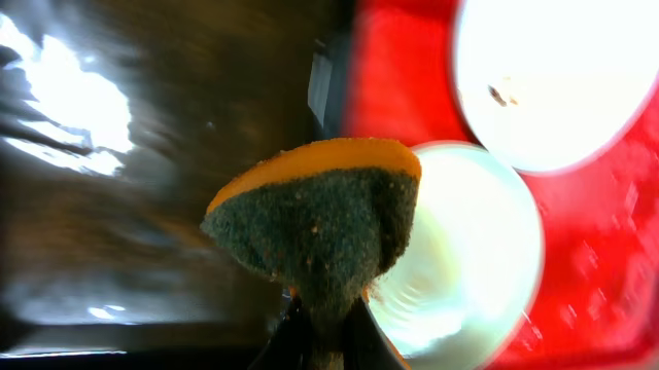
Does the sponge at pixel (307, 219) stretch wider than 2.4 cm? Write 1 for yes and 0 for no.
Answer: 1
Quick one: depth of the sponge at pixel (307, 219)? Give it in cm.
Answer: 7.7 cm
